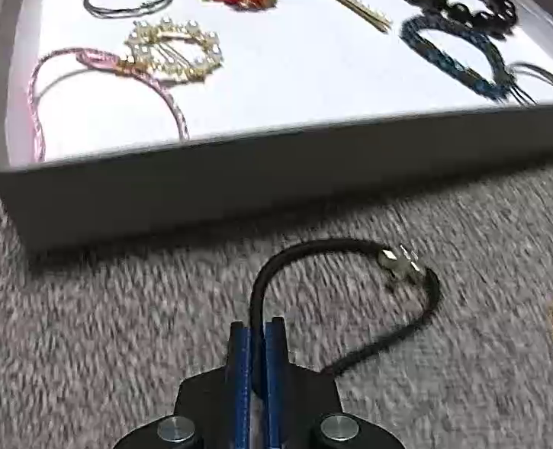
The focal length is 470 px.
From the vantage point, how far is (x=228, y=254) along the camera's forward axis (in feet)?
0.436

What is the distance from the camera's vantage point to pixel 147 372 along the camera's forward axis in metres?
0.110

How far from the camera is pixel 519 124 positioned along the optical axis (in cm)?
14.8

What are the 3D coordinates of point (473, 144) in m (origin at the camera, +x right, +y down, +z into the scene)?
(0.066, -0.027, 0.147)

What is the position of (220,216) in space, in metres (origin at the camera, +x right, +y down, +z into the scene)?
(-0.016, -0.002, 0.134)

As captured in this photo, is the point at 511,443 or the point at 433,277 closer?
the point at 511,443

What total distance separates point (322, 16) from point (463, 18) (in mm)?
85

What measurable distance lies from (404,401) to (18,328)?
10.5 centimetres

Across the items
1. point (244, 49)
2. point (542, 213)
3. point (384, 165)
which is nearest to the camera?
point (384, 165)

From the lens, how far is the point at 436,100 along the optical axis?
0.635ft

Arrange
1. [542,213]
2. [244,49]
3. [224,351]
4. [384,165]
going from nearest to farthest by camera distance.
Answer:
[224,351], [384,165], [542,213], [244,49]

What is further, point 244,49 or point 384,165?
point 244,49

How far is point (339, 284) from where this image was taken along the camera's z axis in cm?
13.2

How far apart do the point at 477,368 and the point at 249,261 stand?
7.3 cm

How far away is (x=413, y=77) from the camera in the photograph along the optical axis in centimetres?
20.1

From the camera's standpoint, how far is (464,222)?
0.496 ft

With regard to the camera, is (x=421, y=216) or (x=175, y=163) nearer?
(x=175, y=163)

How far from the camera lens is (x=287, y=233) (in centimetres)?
13.9

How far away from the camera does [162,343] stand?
115mm

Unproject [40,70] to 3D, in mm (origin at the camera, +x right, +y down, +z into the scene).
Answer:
(-95, -62, 165)

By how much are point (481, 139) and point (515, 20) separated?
157mm

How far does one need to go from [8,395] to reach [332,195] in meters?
0.110

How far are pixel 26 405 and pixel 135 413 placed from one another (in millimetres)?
29
